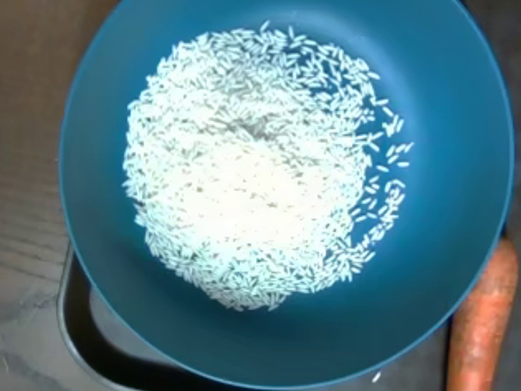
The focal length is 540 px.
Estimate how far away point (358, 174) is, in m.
0.282
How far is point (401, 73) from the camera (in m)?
0.268
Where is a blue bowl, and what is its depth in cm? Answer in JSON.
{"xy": [368, 4], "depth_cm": 25.1}
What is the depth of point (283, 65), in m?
0.268
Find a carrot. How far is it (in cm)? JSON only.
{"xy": [482, 315], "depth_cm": 28.0}
